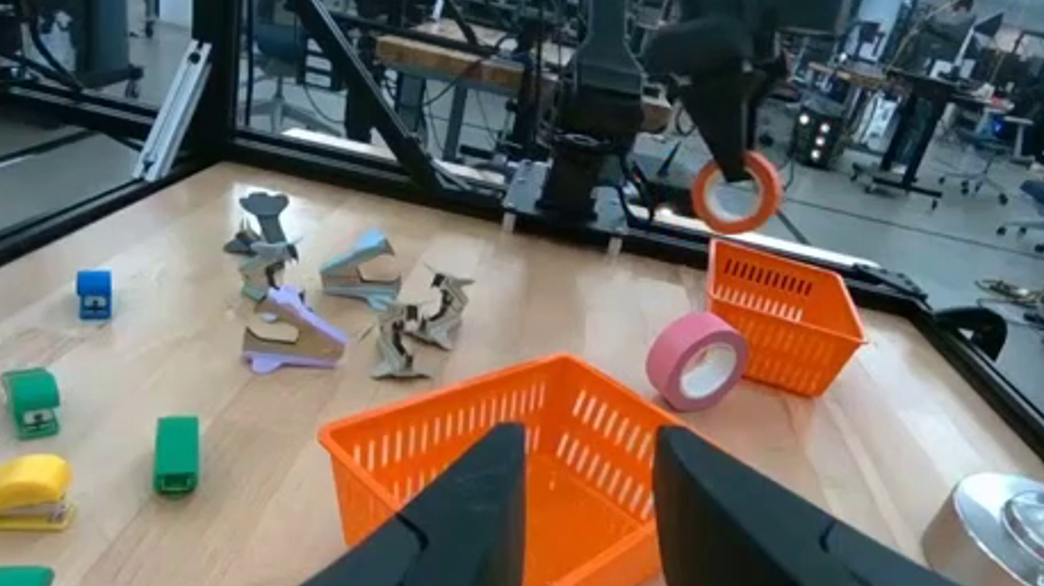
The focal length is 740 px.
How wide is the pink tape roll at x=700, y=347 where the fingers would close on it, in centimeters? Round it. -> 6
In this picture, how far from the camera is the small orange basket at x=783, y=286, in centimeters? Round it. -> 63
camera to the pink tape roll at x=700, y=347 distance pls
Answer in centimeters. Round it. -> 45
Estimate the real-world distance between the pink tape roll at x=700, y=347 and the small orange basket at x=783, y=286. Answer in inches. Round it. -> 8
